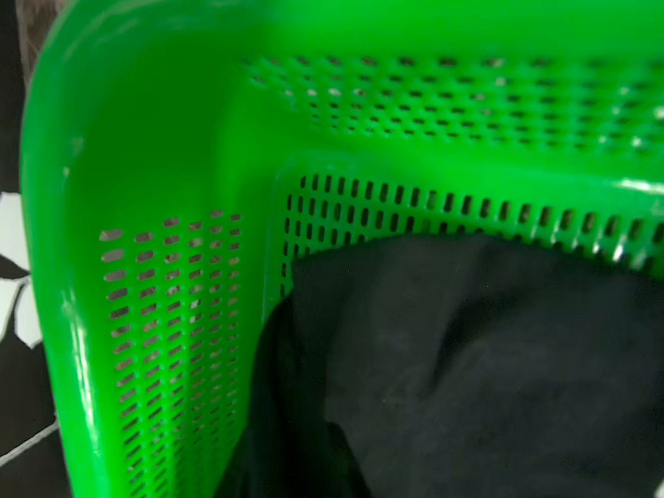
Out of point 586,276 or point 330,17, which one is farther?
point 586,276

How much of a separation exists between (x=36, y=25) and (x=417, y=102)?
0.832 feet

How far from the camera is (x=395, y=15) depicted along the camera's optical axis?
2.47 inches

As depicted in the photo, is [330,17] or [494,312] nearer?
[330,17]

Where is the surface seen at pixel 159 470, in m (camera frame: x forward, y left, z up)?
(0.135, 0.076, -0.090)

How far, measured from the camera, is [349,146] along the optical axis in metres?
0.13

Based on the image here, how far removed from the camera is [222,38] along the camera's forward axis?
73 mm

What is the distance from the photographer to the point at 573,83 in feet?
0.25

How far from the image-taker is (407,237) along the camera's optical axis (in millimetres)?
135

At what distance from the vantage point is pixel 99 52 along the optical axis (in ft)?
0.22

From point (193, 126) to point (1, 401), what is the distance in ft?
1.08

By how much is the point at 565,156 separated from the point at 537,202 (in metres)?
0.01

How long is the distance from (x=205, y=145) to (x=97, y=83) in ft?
0.12

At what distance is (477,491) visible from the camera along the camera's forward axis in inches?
5.64

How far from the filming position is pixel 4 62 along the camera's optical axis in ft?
0.62

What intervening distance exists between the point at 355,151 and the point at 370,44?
63 mm

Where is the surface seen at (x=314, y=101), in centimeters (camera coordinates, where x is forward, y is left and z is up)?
(10.2, 0.6, 4.3)

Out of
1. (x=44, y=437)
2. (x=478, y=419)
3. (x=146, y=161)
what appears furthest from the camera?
(x=44, y=437)

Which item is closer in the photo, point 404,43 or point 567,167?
point 404,43

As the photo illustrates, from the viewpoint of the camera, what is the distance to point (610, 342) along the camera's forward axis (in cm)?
12.3

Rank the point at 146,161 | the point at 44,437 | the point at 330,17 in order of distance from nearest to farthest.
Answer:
the point at 330,17
the point at 146,161
the point at 44,437

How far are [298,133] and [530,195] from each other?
0.274ft

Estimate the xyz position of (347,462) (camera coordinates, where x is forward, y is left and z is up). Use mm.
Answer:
(76, -3, -45)
